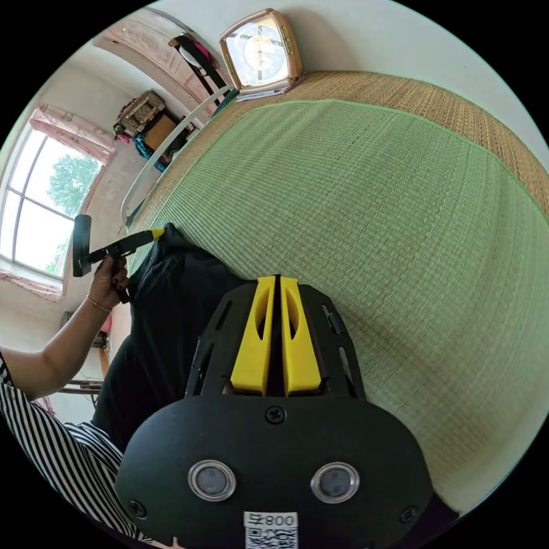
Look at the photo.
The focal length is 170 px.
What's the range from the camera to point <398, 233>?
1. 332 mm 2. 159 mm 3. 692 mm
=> 2.
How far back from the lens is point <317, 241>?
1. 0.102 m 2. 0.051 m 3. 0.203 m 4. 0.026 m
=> 3.
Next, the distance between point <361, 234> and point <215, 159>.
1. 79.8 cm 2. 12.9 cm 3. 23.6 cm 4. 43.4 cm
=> 4.
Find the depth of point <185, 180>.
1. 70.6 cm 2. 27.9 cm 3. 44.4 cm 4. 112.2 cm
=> 3.
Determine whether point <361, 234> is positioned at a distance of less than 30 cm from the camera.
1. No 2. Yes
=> 2.
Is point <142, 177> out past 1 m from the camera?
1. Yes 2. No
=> 2.
